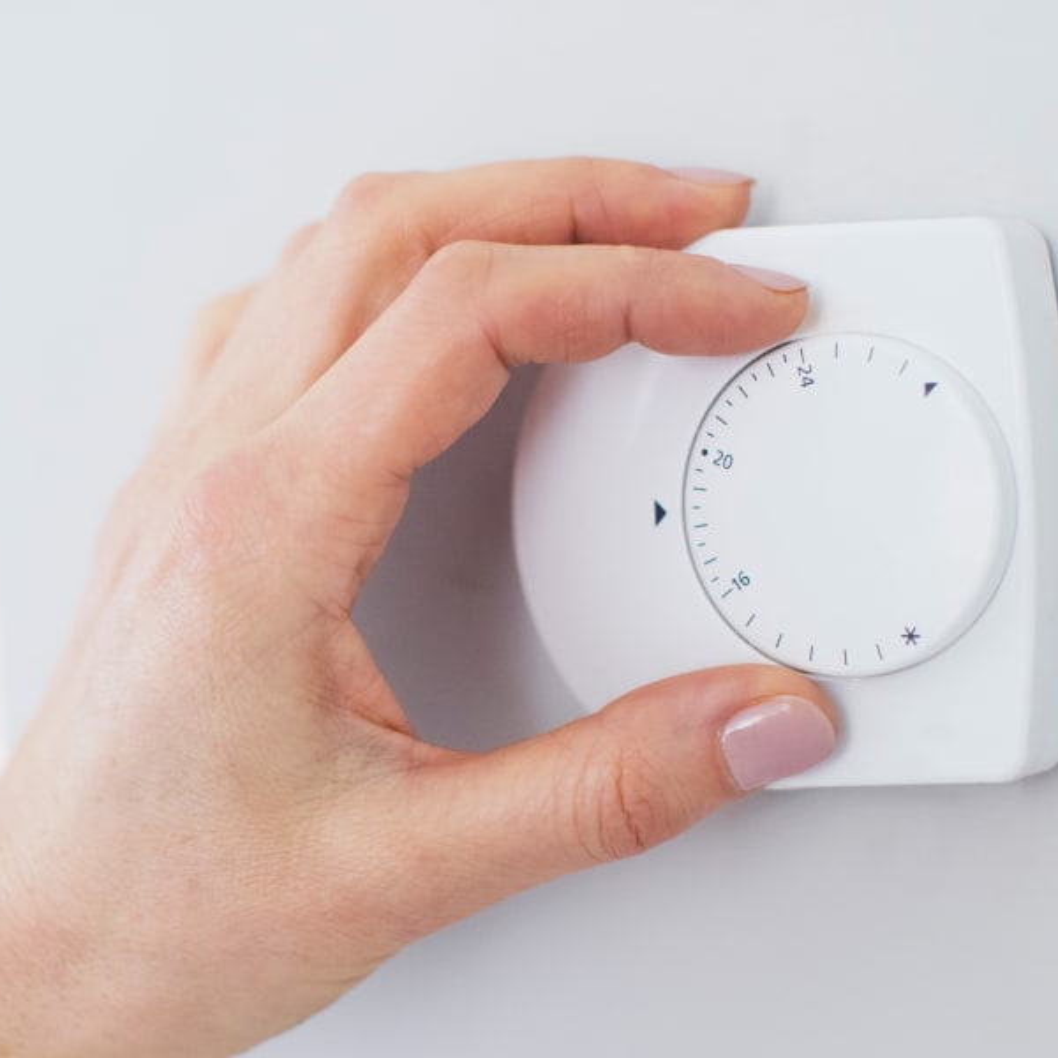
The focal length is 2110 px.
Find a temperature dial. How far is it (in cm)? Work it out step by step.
Position in the image: (847, 505)
Edge pixels: (822, 335), (873, 674)
Size in the image = √((873 - 822)² + (674 - 335)²) = 343 px
True size ≈ 4.9 cm
Distance from the camera = focal length × true size / size in the image = 2110 × 4.9 / 343 = 30.1 cm
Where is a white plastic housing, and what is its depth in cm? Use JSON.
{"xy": [831, 501], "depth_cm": 29.9}
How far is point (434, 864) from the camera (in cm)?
31.2
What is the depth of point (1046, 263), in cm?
29.9
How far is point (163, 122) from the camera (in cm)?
37.8
